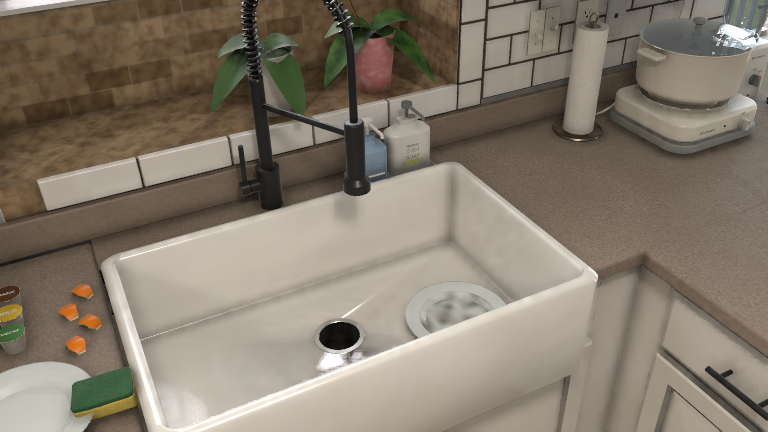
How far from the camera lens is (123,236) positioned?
1535mm

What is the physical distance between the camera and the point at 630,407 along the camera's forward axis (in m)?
1.71

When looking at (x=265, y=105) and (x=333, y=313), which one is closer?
(x=265, y=105)

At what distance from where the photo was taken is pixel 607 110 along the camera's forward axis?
2012 millimetres

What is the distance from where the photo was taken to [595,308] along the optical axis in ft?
5.05

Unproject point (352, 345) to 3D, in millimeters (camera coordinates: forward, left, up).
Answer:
(1597, 71, -293)

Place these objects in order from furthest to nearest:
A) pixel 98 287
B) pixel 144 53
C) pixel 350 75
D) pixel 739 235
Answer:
pixel 144 53
pixel 739 235
pixel 98 287
pixel 350 75

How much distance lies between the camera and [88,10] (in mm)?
1585

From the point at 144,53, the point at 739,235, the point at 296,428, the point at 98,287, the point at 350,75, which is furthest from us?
the point at 144,53

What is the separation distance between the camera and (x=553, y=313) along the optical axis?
1.32 metres

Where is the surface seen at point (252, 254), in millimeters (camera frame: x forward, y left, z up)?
(1555, 290, -85)

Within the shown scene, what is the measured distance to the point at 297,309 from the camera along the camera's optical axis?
160.3 centimetres

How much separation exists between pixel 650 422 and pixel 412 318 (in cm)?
61.0

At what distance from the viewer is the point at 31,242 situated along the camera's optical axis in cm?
146.4

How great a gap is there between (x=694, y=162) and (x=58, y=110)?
1545mm

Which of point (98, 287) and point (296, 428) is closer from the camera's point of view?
point (296, 428)

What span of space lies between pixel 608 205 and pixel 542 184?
0.534 ft

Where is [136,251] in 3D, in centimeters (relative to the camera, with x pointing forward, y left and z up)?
(142.8, 50.1, -7.2)

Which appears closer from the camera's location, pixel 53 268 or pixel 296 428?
pixel 296 428

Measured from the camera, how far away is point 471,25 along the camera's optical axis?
172.1 centimetres

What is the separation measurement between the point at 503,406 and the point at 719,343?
1.485 ft

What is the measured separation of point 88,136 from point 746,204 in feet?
4.90

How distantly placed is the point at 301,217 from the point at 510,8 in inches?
29.15
